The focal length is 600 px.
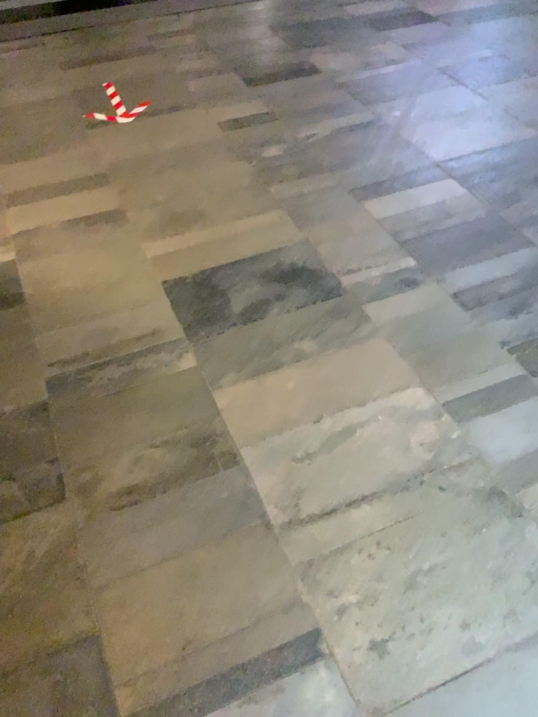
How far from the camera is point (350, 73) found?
342 centimetres

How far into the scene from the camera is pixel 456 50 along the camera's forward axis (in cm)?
360

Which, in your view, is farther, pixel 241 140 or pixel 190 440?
pixel 241 140

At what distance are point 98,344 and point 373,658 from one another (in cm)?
124

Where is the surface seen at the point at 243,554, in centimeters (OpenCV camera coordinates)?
(-6, 49, 144)

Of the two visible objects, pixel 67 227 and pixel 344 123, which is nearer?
pixel 67 227

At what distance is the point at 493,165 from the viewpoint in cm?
267

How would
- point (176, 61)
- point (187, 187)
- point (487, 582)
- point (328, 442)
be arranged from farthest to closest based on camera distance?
point (176, 61)
point (187, 187)
point (328, 442)
point (487, 582)

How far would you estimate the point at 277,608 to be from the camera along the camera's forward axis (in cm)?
135

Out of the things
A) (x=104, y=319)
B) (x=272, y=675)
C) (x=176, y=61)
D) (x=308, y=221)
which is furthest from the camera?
(x=176, y=61)

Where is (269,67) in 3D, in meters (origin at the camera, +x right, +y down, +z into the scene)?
(0.01, -1.66, 3.48)

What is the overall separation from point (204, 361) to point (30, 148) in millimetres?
1721

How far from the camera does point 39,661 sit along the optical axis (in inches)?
50.8

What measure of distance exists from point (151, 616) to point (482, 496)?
870 millimetres

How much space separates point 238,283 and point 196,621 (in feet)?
3.87

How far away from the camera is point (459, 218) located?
239 cm

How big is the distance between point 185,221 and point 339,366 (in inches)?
38.9

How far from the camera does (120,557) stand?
1.45 m

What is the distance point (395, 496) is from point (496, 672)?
1.46ft

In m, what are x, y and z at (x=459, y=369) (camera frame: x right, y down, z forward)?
(0.59, 0.06, 1.84)

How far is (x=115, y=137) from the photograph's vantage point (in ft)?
9.71

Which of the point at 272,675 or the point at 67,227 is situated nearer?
the point at 272,675

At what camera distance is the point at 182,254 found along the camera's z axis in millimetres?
2281
